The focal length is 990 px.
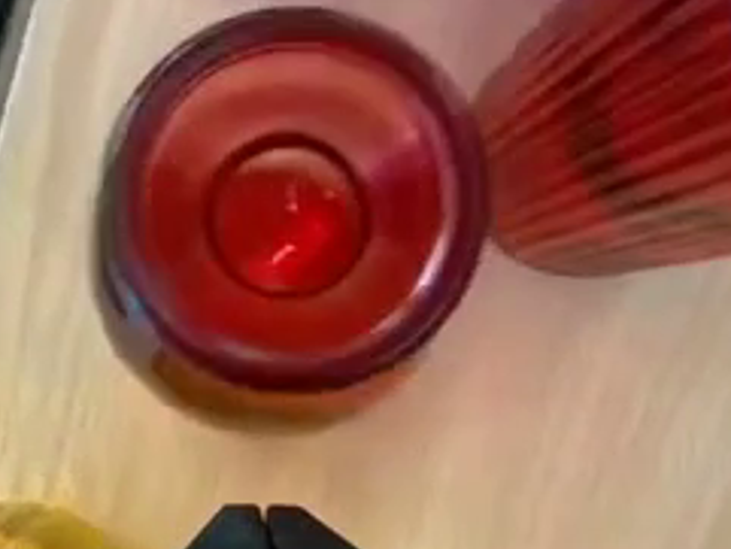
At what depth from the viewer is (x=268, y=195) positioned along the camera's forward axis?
111 millimetres

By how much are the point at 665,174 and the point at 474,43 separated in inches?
3.52

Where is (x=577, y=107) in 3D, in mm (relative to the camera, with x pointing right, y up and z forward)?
(30, 24, 154)

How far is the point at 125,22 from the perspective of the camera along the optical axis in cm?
21.0

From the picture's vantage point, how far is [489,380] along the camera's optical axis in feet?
0.706

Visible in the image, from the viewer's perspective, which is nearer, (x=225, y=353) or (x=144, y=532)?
(x=225, y=353)

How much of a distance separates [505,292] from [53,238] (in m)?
0.097

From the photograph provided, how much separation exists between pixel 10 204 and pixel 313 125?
115 millimetres

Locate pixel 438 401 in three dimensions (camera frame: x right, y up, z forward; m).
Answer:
(0.015, -0.027, 0.213)

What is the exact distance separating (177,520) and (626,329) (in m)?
0.103

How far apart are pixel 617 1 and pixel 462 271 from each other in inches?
1.86

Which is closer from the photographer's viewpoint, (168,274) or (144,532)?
(168,274)

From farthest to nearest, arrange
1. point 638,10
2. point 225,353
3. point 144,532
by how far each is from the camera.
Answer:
point 144,532 > point 638,10 > point 225,353

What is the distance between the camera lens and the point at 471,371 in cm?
21.5

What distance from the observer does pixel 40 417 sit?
0.201 metres

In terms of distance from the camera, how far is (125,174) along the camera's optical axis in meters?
0.110

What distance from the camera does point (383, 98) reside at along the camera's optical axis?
114mm

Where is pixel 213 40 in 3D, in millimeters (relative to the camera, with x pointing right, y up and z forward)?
(-17, 26, 112)

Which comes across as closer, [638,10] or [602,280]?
[638,10]

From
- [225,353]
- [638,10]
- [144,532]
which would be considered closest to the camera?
[225,353]

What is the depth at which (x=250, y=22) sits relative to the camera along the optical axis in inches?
4.43

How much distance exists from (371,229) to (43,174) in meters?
0.117

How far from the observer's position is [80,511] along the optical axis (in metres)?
0.201
